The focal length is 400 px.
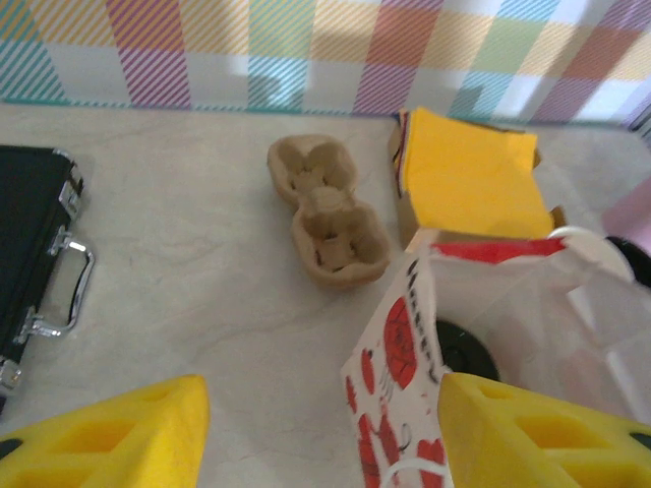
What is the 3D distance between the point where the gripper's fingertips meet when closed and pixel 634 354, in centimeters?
22.5

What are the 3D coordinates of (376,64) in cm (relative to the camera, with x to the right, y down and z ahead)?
(8.8, -27.7, 61.0)

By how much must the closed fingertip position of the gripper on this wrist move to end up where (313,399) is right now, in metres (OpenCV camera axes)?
(-0.007, 0.121, 0.312)

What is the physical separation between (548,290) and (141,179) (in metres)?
0.475

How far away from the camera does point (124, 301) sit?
1.403 feet

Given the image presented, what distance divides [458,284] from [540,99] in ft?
1.920

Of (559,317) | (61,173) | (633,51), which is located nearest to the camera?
(559,317)

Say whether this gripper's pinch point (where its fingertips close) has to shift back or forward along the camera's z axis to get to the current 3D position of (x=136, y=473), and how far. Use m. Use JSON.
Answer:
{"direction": "back", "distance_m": 0.033}

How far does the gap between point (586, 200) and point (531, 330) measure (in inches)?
17.70

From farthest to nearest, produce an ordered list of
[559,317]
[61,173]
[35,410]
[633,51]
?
[633,51]
[61,173]
[35,410]
[559,317]

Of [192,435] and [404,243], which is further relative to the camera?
[404,243]

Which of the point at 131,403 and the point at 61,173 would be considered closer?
the point at 131,403

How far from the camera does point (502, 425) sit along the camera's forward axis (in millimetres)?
66

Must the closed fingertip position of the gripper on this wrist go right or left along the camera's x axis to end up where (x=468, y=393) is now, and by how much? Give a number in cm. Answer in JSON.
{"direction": "right", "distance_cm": 2.8}

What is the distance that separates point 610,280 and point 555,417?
0.204m

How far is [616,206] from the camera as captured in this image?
600 mm

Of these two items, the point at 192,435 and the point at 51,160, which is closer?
the point at 192,435

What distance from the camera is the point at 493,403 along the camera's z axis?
0.073m

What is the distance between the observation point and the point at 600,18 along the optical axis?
1.967 feet

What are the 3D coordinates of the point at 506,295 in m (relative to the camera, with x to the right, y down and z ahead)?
(0.146, 0.039, 0.311)

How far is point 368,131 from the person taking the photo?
0.642 meters

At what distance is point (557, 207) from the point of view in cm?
53.7

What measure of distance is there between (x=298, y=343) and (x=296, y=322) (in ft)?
0.077

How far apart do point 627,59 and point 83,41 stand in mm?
845

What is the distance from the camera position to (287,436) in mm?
382

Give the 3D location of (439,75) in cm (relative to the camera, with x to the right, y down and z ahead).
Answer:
(19.5, -27.5, 64.3)

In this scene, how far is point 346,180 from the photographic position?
0.501 m
